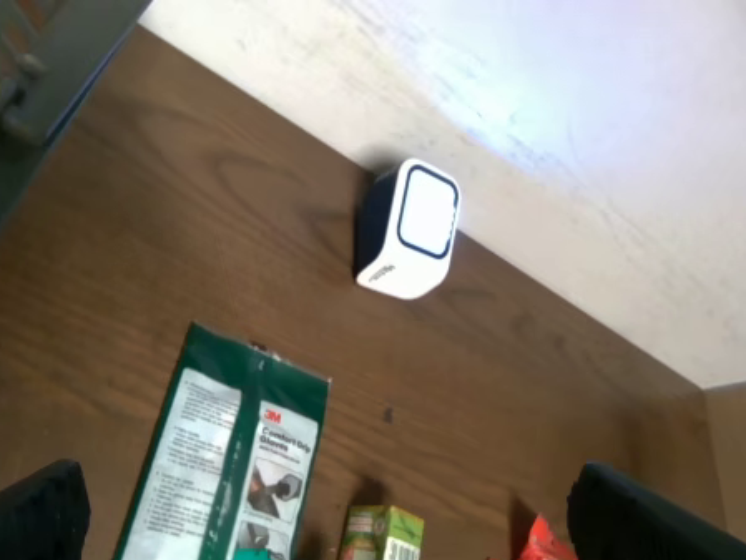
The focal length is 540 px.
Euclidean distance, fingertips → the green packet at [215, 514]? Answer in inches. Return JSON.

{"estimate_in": 12.9}

